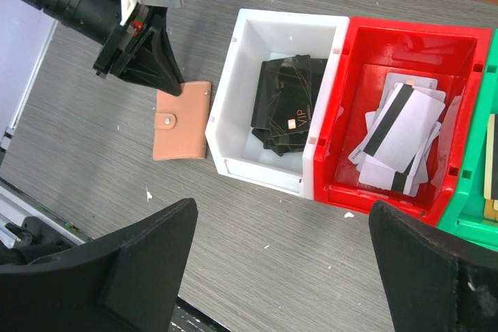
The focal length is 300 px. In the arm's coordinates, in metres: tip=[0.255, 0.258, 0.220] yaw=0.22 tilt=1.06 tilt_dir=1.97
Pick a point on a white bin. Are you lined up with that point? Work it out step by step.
White bin: pixel (274, 34)
Where the gripper would land if it went straight down: (338, 212)
Offset right in the image ≈ -0.057 m
Offset up in the image ≈ 0.196 m
Image right, in the arm's axes = (cos(yaw), sin(yaw)) = (cos(0.22), sin(0.22)) = (0.976, 0.218)
Image up, in the arm's axes = (-sin(yaw), cos(yaw)) = (-0.218, 0.976)
Move = offset right × image right + offset up × image up = -0.057 × (0.976, 0.218) + 0.196 × (-0.218, 0.976) = (-0.098, 0.179) m
Goal = tip + move = (0.255, 0.258) + (-0.098, 0.179) = (0.157, 0.437) m
Length of the move = √((-0.098)² + 0.179²) = 0.204 m
Lined up (within 0.02 m)? 0.204 ≥ 0.02, so no
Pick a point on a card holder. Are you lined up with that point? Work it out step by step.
Card holder: pixel (180, 120)
Where the gripper would land if it went straight down: (338, 212)
Offset right in the image ≈ -0.199 m
Offset up in the image ≈ 0.122 m
Image right, in the arm's axes = (cos(yaw), sin(yaw)) = (cos(0.22), sin(0.22)) = (0.976, 0.218)
Image up, in the arm's axes = (-sin(yaw), cos(yaw)) = (-0.218, 0.976)
Move = offset right × image right + offset up × image up = -0.199 × (0.976, 0.218) + 0.122 × (-0.218, 0.976) = (-0.221, 0.076) m
Goal = tip + move = (0.255, 0.258) + (-0.221, 0.076) = (0.034, 0.334) m
Length of the move = √((-0.221)² + 0.076²) = 0.234 m
Lined up (within 0.02 m)? 0.234 ≥ 0.02, so no
